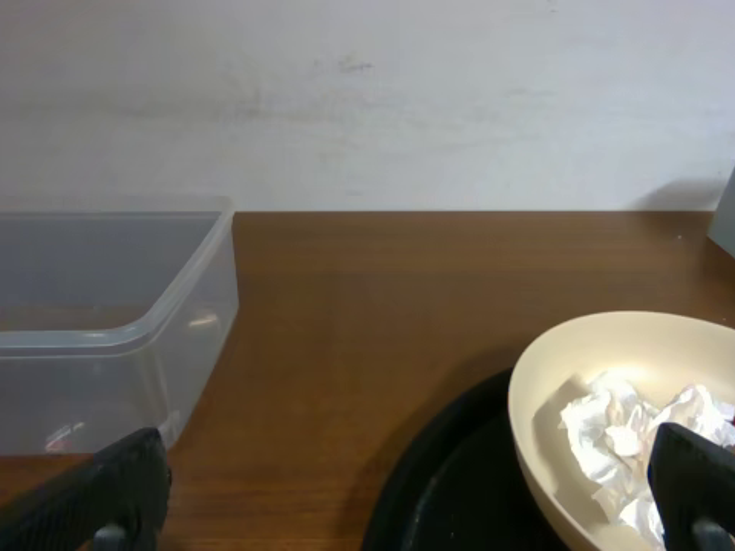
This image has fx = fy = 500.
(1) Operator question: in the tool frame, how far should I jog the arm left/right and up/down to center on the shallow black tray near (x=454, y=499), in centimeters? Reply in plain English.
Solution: Aligning the claw with the shallow black tray near (x=454, y=499) in the gripper's frame takes 2 cm right and 16 cm down.
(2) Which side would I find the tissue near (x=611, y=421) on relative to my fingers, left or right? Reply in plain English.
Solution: To bring the tool in line with the tissue near (x=611, y=421), nudge it right.
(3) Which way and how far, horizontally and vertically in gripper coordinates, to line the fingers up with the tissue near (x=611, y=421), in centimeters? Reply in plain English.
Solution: The alignment correction needed for the tissue near (x=611, y=421) in the end effector's frame is 11 cm right and 13 cm down.
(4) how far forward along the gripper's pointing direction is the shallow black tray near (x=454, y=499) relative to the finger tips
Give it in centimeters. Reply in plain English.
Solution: The approach-axis offset between the TCP and the shallow black tray near (x=454, y=499) is 12 cm.
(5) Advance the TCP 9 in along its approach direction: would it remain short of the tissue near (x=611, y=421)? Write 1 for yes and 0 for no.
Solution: 0
